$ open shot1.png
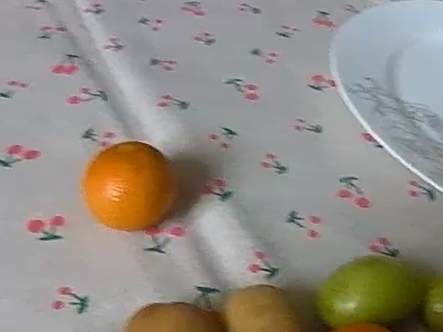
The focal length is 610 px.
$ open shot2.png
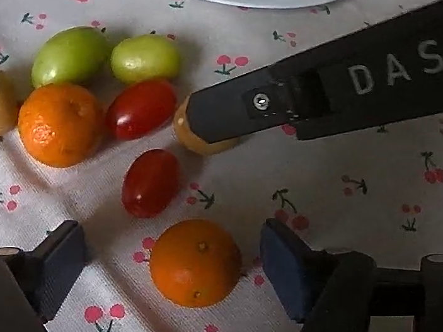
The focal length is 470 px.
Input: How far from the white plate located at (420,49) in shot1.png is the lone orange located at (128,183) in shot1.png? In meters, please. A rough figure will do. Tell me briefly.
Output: roughly 0.21 m
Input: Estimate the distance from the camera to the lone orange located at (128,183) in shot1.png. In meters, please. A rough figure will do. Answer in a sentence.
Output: The camera is 0.21 m from the lone orange located at (128,183) in shot1.png.
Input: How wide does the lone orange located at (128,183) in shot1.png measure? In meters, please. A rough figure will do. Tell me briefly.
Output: The lone orange located at (128,183) in shot1.png: about 0.03 m.
